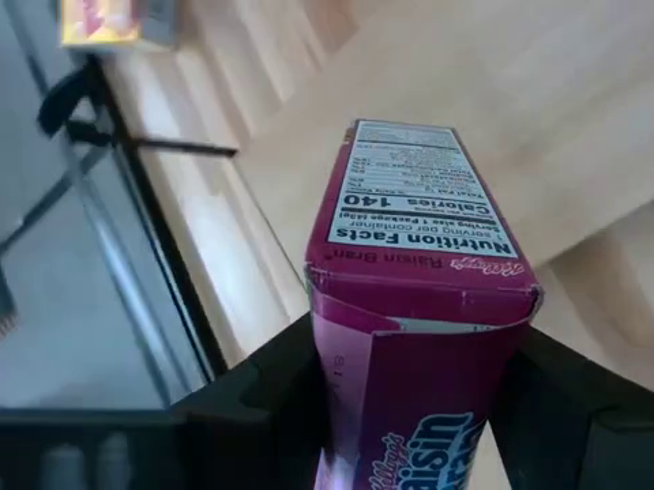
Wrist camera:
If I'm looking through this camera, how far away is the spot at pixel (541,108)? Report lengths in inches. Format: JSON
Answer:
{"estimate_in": 9.8}
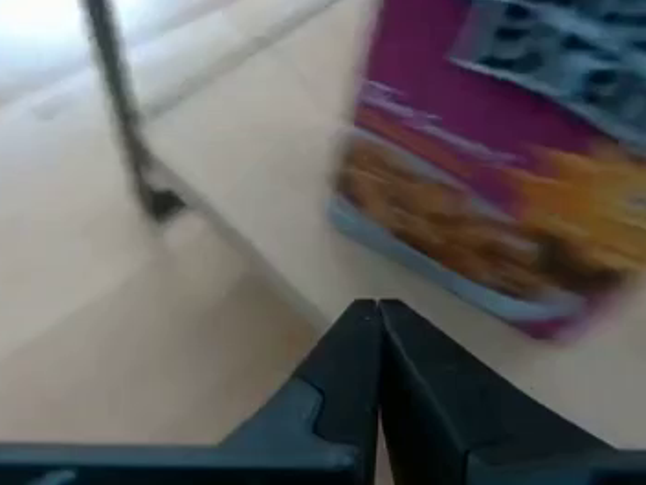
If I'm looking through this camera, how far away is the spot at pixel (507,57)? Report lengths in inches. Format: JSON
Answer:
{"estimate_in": 4.4}
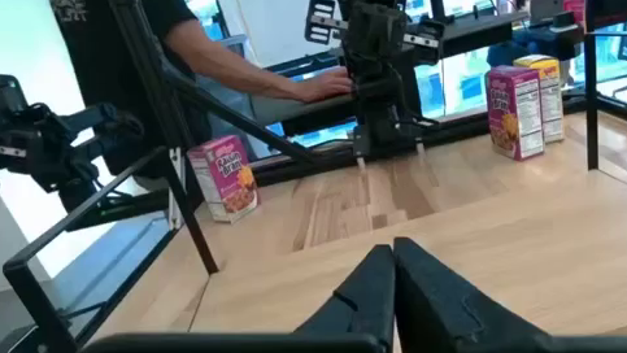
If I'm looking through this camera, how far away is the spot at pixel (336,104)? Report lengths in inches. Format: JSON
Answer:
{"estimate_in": 41.4}
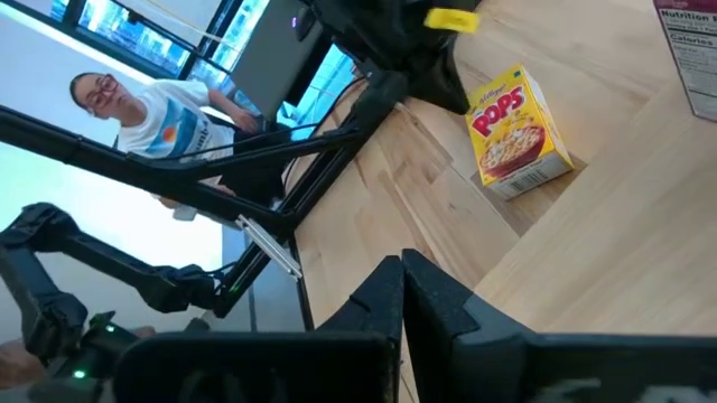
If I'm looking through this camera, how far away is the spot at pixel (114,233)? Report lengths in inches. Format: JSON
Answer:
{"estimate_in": 105.5}
